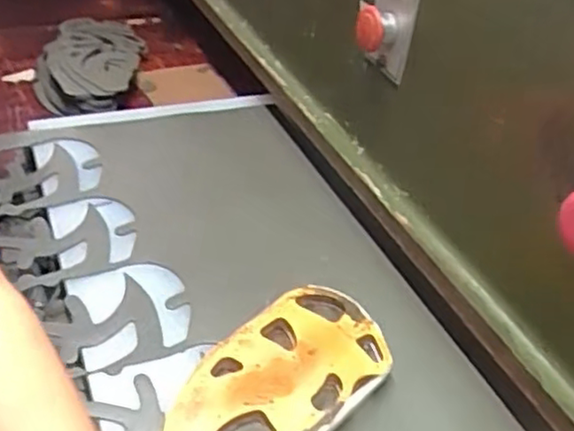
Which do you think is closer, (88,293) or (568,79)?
(568,79)

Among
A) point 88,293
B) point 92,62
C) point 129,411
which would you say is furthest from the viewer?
point 92,62

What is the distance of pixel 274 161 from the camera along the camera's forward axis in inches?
28.17

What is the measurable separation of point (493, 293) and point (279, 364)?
6.96 inches

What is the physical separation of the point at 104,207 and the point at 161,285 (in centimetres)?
11.8

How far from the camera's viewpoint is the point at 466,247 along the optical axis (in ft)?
1.733

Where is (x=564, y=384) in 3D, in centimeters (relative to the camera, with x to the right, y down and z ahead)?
(19.3, 11.7, 44.6)

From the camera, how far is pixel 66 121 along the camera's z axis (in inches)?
29.01

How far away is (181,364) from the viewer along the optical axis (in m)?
0.498

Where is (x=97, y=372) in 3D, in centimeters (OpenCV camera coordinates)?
(-13.8, 11.5, 48.1)

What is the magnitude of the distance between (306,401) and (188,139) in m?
0.378

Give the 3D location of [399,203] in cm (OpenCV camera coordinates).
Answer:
(10.4, -1.1, 59.4)

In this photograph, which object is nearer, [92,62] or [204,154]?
[204,154]

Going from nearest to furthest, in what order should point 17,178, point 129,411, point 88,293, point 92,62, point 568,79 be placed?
point 568,79, point 129,411, point 88,293, point 17,178, point 92,62

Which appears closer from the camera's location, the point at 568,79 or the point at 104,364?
the point at 568,79

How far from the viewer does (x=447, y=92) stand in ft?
1.750

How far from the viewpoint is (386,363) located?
48.9 centimetres

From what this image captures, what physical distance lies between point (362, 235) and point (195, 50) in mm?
490

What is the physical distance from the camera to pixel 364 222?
62.1cm

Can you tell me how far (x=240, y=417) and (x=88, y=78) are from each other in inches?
20.55

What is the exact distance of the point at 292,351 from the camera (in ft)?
1.608

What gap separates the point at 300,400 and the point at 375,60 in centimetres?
31.6

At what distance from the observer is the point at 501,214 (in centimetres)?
49.3
